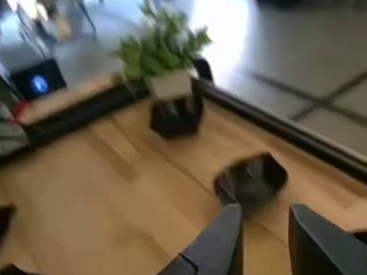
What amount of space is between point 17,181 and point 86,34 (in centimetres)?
359.3

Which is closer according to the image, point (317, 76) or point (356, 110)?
point (356, 110)

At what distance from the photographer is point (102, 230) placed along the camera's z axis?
49.1cm

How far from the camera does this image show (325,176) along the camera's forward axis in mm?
468

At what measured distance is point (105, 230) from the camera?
0.490m

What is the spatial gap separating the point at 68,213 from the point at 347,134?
1668mm

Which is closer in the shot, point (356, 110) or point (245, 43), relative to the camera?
point (356, 110)

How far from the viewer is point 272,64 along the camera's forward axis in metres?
2.729

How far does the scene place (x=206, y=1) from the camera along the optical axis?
14.024ft

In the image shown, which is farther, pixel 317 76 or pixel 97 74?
pixel 97 74

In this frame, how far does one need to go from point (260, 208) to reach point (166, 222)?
11.4 cm

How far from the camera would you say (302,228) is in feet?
0.287

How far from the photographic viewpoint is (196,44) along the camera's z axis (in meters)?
0.648

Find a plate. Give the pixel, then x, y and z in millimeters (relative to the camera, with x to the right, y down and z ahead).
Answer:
(251, 180), at (83, 51, 462)

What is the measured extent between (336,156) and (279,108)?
1802 millimetres

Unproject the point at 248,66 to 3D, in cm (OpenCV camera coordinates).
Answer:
(46.6, -50.7, 277.7)

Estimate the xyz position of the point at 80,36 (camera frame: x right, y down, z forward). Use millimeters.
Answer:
(-967, -965, 3967)

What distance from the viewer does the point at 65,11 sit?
4.147 m
